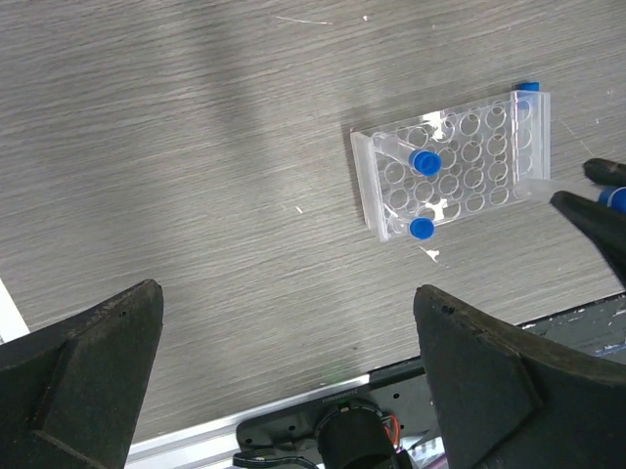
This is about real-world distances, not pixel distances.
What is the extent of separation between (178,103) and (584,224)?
0.239m

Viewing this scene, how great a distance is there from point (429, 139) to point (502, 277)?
153mm

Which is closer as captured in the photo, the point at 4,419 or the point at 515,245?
the point at 4,419

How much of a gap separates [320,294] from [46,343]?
27.2cm

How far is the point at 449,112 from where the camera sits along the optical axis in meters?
0.314

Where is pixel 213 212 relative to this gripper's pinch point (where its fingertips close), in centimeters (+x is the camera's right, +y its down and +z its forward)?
(-6.3, -3.5, 15.6)

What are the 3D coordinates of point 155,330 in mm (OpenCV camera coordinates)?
(-53, 32, 139)

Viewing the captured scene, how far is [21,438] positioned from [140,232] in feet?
0.801

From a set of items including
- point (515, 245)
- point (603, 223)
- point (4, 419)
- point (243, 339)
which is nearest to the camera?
point (4, 419)

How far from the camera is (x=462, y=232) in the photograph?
0.357m

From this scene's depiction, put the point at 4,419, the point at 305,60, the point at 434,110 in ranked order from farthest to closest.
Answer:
the point at 434,110 → the point at 305,60 → the point at 4,419

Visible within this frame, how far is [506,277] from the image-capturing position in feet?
1.258

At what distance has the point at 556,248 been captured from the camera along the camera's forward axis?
0.383 meters

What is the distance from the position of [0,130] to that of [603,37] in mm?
427

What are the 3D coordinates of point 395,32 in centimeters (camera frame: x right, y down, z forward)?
(5.6, -13.7, 28.9)

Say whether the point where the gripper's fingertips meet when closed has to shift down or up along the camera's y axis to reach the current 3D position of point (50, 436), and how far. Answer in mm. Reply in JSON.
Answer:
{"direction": "down", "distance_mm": 20}

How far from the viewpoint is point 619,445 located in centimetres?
5.9

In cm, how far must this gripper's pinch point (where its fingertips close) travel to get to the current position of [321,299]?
20.5

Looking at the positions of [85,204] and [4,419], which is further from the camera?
[85,204]

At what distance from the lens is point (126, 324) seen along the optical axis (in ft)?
0.371

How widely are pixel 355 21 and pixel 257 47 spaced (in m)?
0.067

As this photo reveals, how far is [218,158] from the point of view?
11.52 inches

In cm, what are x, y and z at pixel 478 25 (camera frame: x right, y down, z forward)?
(11.5, -14.6, 29.9)

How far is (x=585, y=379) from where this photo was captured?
0.064 metres

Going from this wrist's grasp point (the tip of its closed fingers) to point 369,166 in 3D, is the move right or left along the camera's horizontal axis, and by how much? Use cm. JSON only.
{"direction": "right", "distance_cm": 4.7}

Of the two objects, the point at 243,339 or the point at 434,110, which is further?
the point at 243,339

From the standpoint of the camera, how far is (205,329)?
0.337 meters
